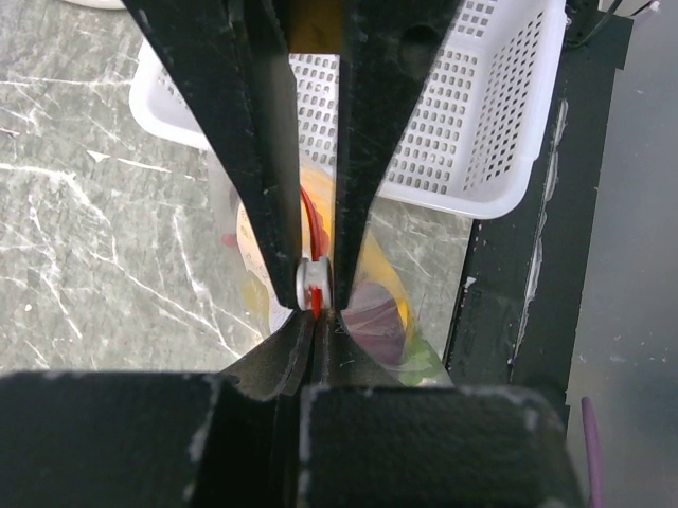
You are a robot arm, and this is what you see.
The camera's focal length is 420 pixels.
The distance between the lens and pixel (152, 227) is 17.5 inches.
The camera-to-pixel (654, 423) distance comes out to 16.0 inches.
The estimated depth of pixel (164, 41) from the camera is 2.8 inches.
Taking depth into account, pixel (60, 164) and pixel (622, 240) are 24.2 inches apart.
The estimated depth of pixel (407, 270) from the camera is 17.1 inches.
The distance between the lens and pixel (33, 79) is 18.6 inches.
